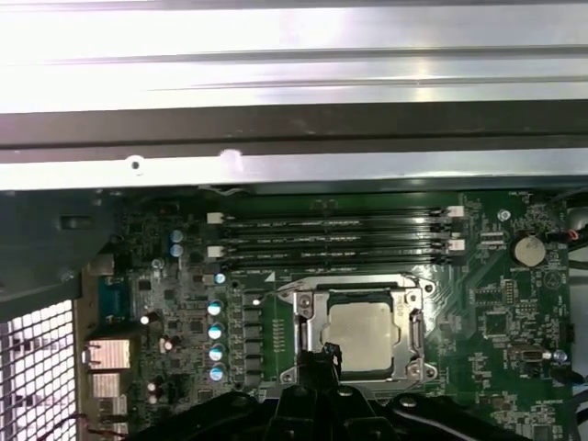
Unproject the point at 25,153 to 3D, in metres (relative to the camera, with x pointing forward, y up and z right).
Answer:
(0.087, 0.017, -0.065)

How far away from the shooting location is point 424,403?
106 mm

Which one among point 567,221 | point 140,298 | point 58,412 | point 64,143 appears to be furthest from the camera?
point 567,221

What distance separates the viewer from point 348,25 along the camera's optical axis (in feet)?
0.838

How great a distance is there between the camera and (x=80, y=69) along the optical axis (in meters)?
0.251

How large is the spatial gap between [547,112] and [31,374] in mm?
221

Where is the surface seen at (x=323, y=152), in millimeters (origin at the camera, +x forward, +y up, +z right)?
(88, 18, 7)

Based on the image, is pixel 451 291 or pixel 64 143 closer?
pixel 64 143

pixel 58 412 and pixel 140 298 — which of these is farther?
pixel 140 298

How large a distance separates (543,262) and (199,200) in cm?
23.2

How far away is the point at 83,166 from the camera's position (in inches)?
3.43

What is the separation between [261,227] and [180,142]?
151 millimetres

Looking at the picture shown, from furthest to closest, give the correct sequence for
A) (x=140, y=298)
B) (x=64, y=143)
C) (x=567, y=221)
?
(x=567, y=221) > (x=140, y=298) > (x=64, y=143)

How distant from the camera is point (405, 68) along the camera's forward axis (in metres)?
0.257

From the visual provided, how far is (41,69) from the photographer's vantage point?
0.251 meters

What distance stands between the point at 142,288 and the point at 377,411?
0.181 m

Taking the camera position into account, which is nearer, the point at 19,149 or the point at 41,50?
the point at 19,149

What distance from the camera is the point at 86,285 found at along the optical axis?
21.3 cm

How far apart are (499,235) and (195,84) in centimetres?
23.2

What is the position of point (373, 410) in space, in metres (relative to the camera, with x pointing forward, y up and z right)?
(0.103, -0.053, 0.023)

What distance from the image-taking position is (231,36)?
0.253 m

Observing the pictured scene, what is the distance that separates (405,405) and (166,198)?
186 mm

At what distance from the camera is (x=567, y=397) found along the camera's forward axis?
0.794 feet
